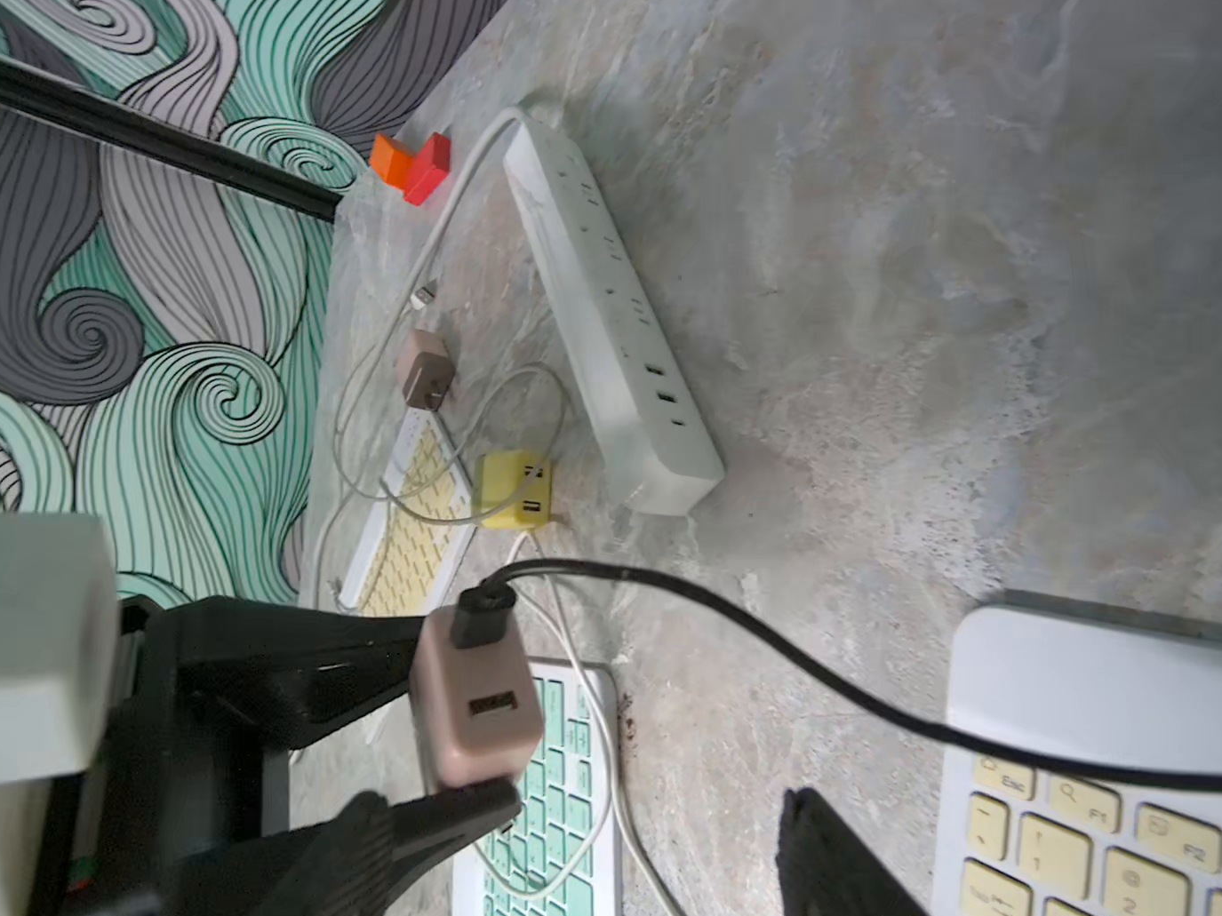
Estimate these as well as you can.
Planning a pinch grasp on the pink plug adapter seen at (471, 679): how wide is it (centimetres)? Use a full sentence. Answer: Measured across, the pink plug adapter seen at (471, 679) comes to 3.4 cm.
How do the white power strip and the pink plug adapter seen at (471, 679) compare, which is closer to the camera? Use a full sentence. Answer: Of the white power strip and the pink plug adapter seen at (471, 679), the camera is closer to the pink plug adapter.
Work out how far the yellow USB cube is from the camera's viewpoint. In centimetres, please. Use a full sentence. Answer: The picture puts the yellow USB cube at a depth of 32.8 cm.
